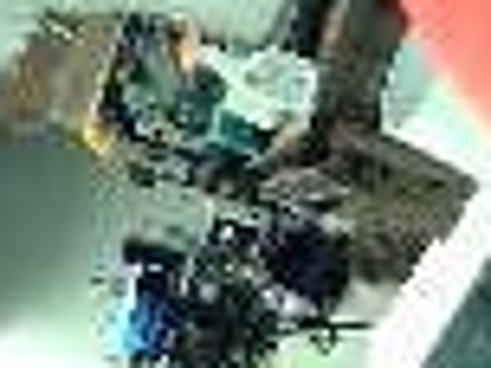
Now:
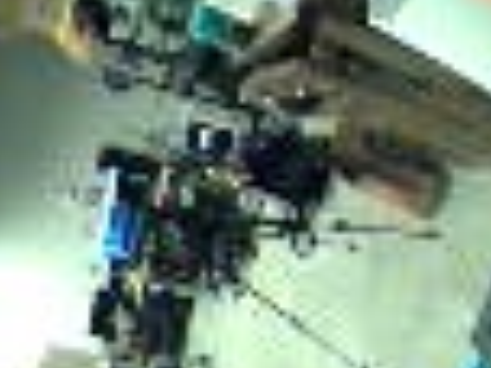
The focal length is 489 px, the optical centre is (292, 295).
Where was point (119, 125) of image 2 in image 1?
[144, 219]
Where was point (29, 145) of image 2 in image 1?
[57, 239]
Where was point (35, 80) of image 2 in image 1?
[65, 177]
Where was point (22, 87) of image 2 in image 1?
[52, 182]
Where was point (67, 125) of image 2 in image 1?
[95, 222]
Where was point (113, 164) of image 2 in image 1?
[137, 256]
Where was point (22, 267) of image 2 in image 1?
[45, 356]
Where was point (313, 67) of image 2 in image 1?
[328, 173]
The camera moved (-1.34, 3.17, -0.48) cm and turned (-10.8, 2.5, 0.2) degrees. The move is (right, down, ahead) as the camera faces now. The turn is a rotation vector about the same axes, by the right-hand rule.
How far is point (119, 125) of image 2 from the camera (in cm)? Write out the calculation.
In image 1: (144, 219)
Lens distortion: too large to triangulate
Depth by eye: about 499.3 cm
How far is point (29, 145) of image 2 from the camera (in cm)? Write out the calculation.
In image 1: (57, 239)
Lens distortion: too large to triangulate
Depth by eye: about 488.4 cm
